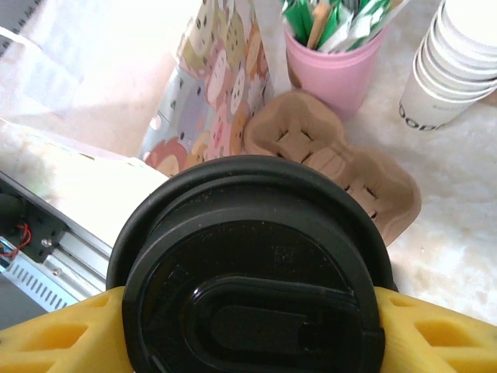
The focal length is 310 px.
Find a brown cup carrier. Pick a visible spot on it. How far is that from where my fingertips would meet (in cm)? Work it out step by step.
Where the fingertips would meet: pixel (250, 305), depth ≈ 9.3 cm
Brown cup carrier: pixel (296, 128), depth ≈ 40.3 cm
Forward = object depth - fingertip depth = 40.3 - 9.3 = 31.0 cm
Right of the fingertips ≈ 6.2 cm
Down from the fingertips ≈ -11.6 cm
Total distance = √(forward² + right² + down²) = √(31.0² + 6.2² + (-11.6)²) = 33.7 cm
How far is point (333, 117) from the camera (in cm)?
35.9
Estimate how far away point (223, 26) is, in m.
0.235
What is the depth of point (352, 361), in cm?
7.9
